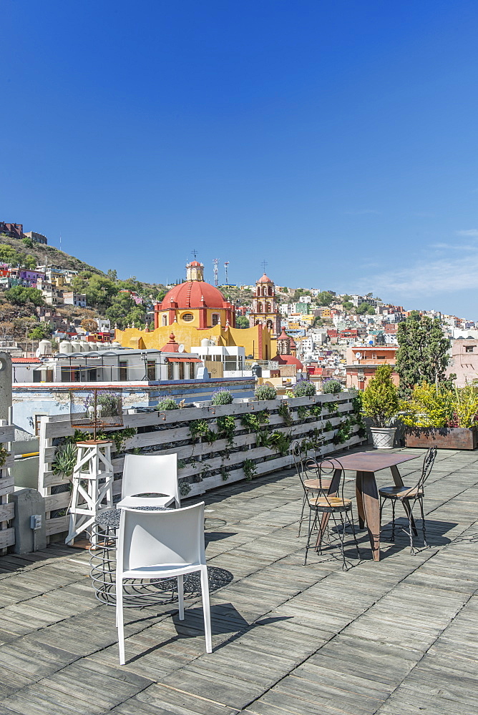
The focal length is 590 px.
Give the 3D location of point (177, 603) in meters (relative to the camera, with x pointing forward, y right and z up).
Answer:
(3.77, -0.39, -1.58)

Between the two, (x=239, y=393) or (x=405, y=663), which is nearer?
(x=405, y=663)

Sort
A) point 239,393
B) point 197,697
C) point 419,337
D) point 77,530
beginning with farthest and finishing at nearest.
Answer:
point 239,393 → point 419,337 → point 77,530 → point 197,697

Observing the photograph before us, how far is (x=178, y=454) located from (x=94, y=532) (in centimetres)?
237

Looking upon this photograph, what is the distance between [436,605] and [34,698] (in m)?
2.42

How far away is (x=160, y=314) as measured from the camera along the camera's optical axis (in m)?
53.4

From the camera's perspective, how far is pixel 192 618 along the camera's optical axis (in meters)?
3.53

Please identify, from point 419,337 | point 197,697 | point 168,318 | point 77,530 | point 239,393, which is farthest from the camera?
point 168,318

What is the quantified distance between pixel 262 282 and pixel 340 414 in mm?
59609

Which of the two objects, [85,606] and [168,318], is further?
[168,318]

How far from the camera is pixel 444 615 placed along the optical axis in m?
3.57

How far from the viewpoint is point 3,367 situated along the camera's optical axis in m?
5.84

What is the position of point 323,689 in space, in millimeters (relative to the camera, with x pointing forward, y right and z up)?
(2713, 390, -1540)

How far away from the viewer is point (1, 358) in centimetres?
576

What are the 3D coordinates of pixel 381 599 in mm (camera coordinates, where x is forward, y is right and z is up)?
(3824, 928, -1582)

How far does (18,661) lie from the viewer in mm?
3004

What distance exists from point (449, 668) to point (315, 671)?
0.67m

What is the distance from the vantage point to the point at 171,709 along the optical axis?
8.41ft

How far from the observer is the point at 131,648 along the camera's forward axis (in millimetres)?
3145

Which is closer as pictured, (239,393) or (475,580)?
(475,580)

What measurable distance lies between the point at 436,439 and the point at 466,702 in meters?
8.93

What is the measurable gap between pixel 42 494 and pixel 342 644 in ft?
9.82

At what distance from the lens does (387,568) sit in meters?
4.43
